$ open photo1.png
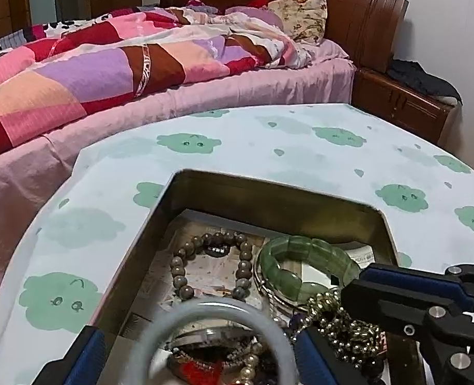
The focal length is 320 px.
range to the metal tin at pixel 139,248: 0.157 m
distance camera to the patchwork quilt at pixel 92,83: 0.733 m
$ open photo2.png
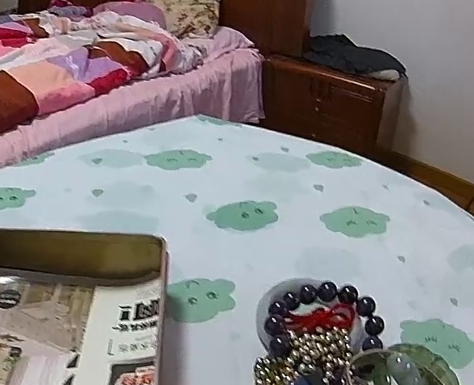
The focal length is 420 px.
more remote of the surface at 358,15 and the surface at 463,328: the surface at 358,15
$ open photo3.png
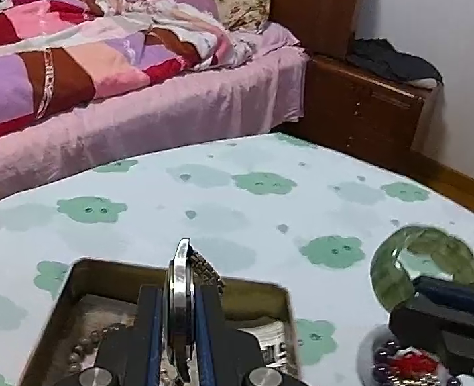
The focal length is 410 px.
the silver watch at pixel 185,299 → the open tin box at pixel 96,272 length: 0.178 m
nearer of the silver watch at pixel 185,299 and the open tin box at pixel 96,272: the silver watch
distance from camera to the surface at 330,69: 1.631 m
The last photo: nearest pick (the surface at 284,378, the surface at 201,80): the surface at 284,378
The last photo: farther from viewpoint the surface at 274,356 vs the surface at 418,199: the surface at 418,199
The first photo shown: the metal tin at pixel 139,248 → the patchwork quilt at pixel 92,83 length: 0.731 m
